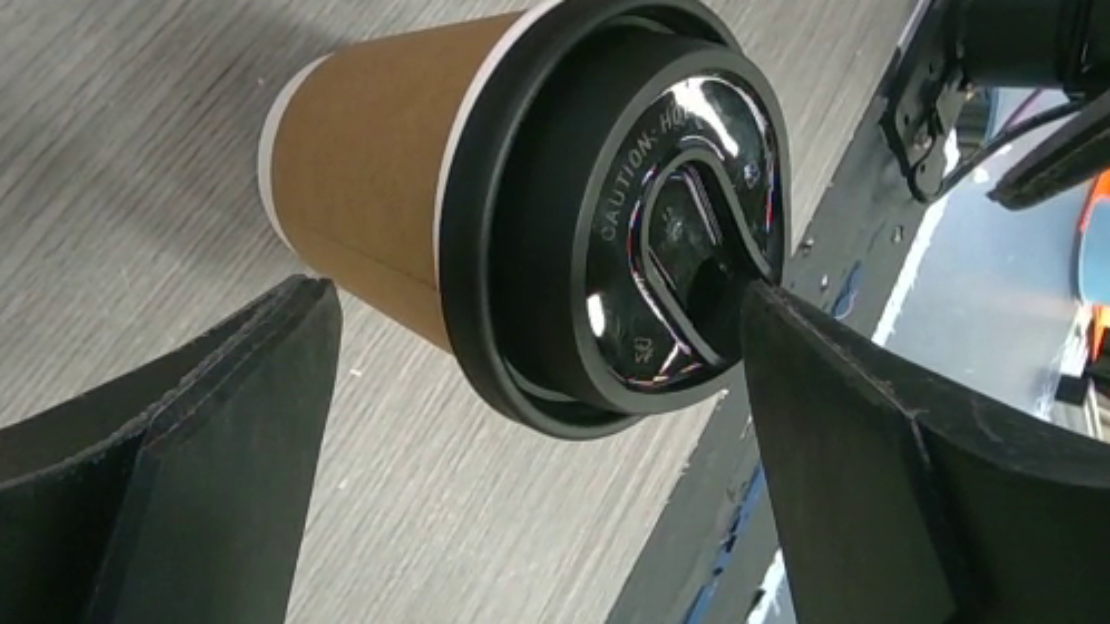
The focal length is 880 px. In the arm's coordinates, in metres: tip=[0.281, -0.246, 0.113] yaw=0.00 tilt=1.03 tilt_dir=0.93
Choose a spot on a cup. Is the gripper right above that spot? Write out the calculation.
Cup: at (547, 186)
Going straight down, the gripper lands at: (537, 296)
Error right in the image: about -0.003 m
Error up in the image: about 0.020 m
Image right, in the arm's axes = (cos(yaw), sin(yaw)) = (cos(0.00), sin(0.00)) = (1.000, 0.000)
Image up, in the arm's axes = (-sin(yaw), cos(yaw)) = (0.000, 1.000)
Move = error right * image right + error up * image up = -0.003 * (1.000, 0.000) + 0.020 * (0.000, 1.000) = (-0.003, 0.020) m
New position = tip + move = (0.281, -0.246) + (-0.003, 0.020) = (0.278, -0.226) m
Distance to move = sqrt((-0.003)^2 + 0.020^2) = 0.02022 m
Lined up (within 0.02 m)? 0.02022 >= 0.02, so no
